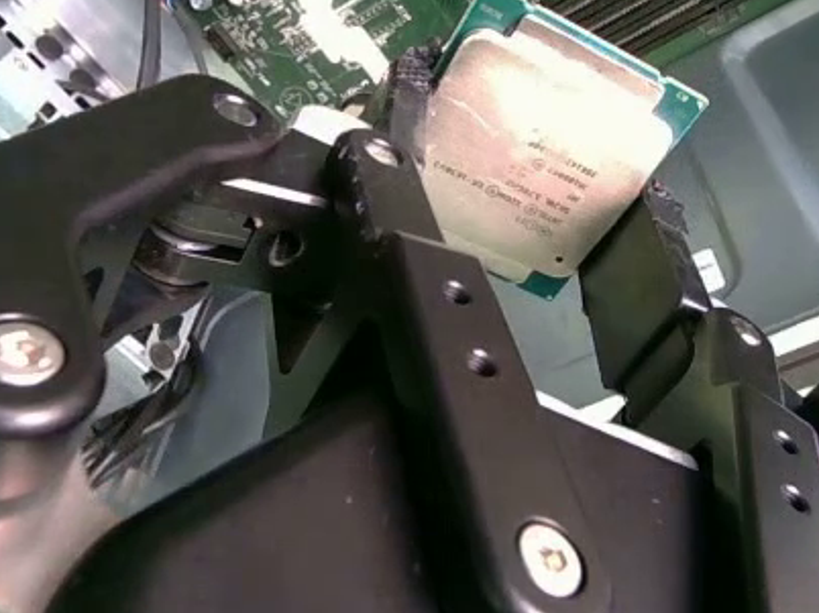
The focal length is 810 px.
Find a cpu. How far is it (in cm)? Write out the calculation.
Position in the image: (553, 159)
Edge pixels: (432, 84), (631, 204)
Apparent span = sqrt((631 - 432)**2 + (204 - 84)**2) = 232 px
Actual span ~ 4.4 cm
Distance from the camera = focal length * actual span / apparent span = 810 * 4.4 / 232 = 15.4 cm
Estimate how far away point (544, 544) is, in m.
0.065
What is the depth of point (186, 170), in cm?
9.5
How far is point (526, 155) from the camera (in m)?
0.146
